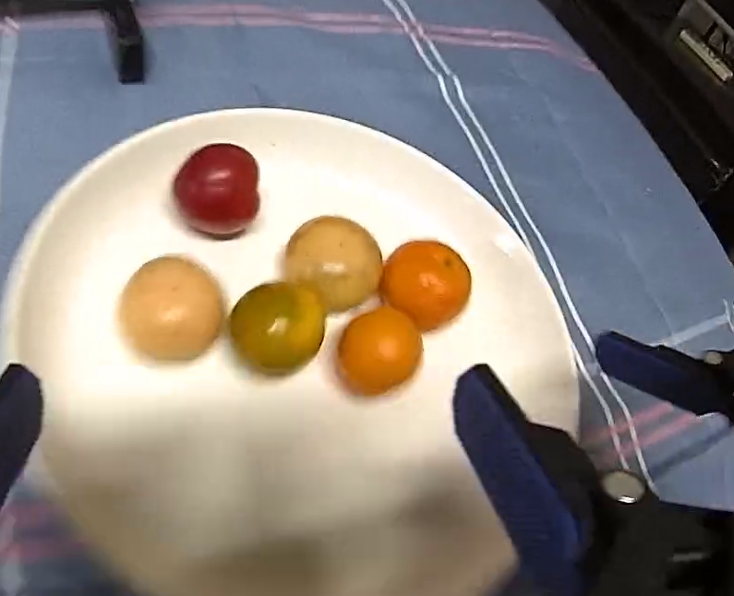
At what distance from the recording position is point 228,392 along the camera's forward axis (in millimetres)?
231

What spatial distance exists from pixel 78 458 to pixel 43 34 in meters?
0.288

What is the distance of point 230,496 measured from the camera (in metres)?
0.209

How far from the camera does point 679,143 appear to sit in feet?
2.997

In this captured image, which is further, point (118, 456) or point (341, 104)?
point (341, 104)

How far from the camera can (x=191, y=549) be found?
187mm

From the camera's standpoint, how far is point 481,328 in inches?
11.50

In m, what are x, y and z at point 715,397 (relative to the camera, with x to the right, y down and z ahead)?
(0.127, 0.040, 0.176)

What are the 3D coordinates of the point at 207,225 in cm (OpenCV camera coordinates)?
(-7.1, -3.2, 24.3)

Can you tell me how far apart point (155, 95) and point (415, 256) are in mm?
185

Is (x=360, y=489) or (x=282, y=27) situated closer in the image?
(x=360, y=489)

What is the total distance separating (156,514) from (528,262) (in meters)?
0.216

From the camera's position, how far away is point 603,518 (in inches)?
3.13

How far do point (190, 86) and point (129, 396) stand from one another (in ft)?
0.663

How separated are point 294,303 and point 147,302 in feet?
0.187

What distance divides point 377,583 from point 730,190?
976 mm

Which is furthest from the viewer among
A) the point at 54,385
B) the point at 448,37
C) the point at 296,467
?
the point at 448,37

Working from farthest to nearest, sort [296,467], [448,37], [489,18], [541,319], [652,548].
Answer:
[489,18] → [448,37] → [541,319] → [296,467] → [652,548]

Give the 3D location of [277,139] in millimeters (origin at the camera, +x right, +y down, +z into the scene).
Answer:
(-46, -82, 285)

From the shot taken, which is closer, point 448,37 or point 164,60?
point 164,60

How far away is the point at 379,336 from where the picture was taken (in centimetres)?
23.0

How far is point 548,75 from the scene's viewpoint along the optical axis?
44.5cm

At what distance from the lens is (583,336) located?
32.1 centimetres
